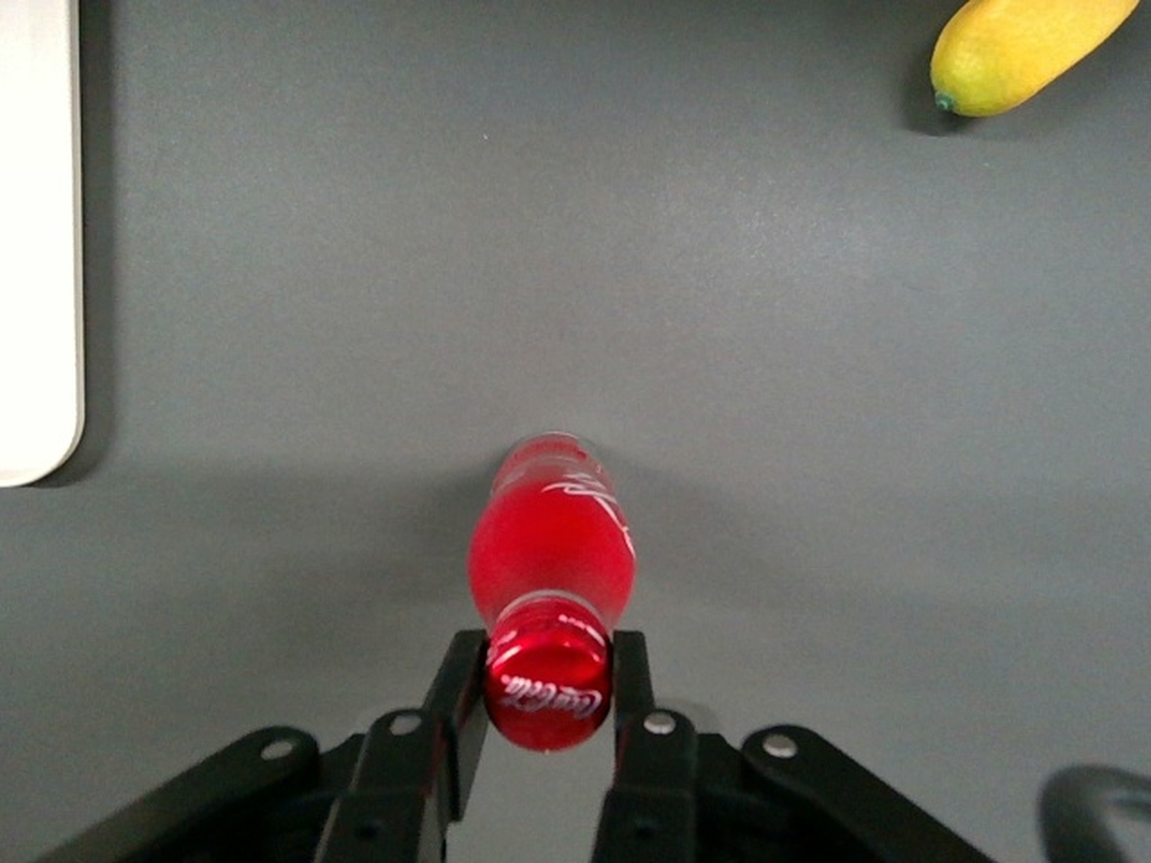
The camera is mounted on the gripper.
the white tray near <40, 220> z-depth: 0.293 metres.
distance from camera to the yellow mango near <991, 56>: 0.270 metres.
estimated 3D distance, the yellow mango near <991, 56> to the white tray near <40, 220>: 0.398 metres.
